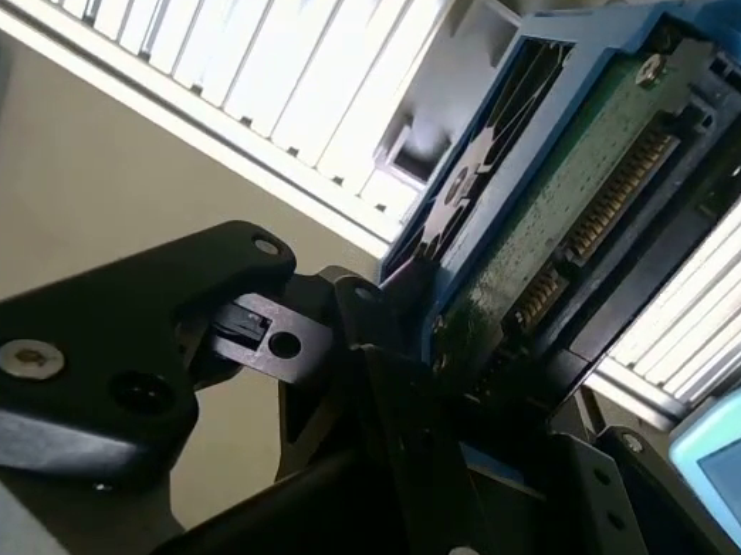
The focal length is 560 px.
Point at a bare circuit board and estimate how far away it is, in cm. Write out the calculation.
Position in the image: (611, 146)
Edge pixels: (449, 384), (688, 40)
Span in pixels = sqrt((688 - 449)^2 + (384 - 40)^2) = 419 px
True span: about 7.6 cm
Depth = focal length * true span / span in pixels = 560 * 7.6 / 419 = 10.2 cm
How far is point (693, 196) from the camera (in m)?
0.093
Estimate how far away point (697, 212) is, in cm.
9.4
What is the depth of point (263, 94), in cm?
42.7
